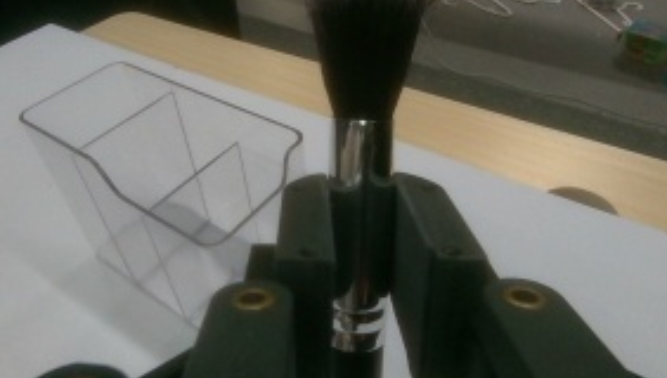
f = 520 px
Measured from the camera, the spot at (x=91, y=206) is 246 mm away.
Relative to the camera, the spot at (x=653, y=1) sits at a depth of 2035 mm.
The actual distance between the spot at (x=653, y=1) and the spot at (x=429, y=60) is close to 990 mm.
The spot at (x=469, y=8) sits 2093 mm from the camera.
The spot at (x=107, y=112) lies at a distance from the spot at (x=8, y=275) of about 121 mm.
